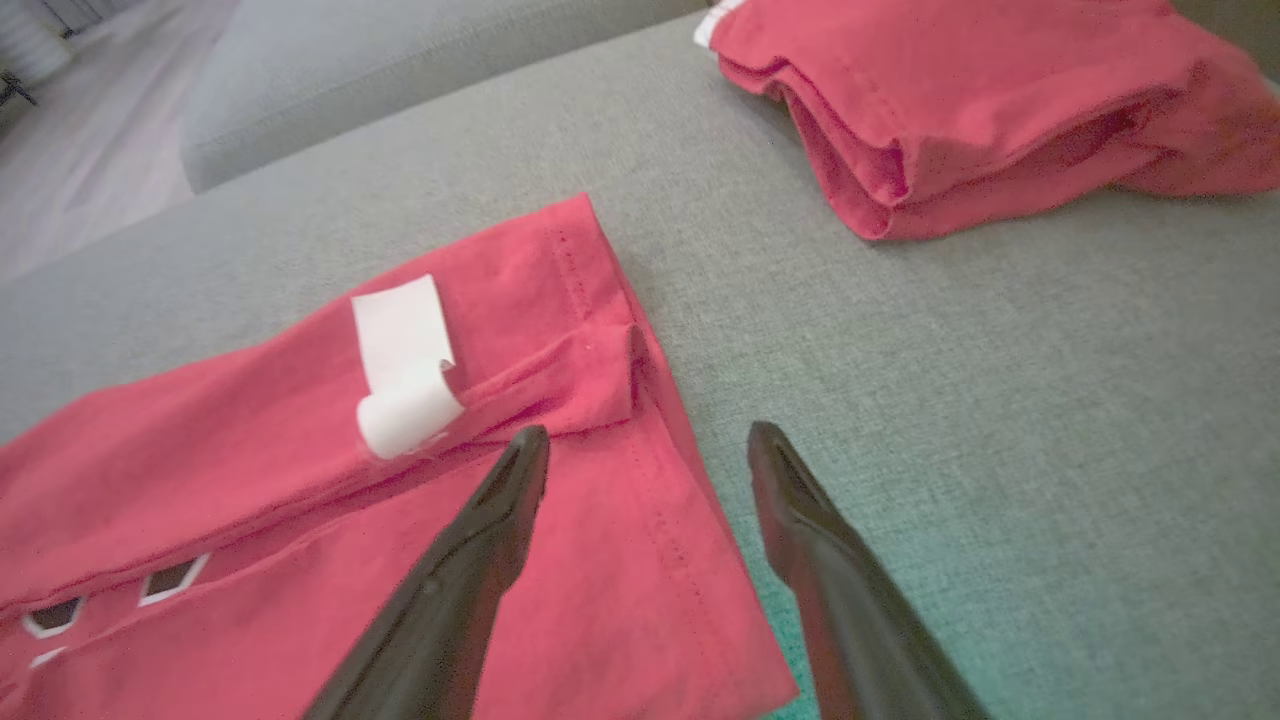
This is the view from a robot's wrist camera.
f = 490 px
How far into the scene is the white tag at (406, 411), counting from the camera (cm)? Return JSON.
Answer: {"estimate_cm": 13}
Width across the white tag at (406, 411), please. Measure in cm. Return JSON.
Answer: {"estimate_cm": 3}
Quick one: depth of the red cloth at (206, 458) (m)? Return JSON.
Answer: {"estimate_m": 0.15}
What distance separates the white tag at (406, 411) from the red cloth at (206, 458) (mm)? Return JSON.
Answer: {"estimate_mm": 76}
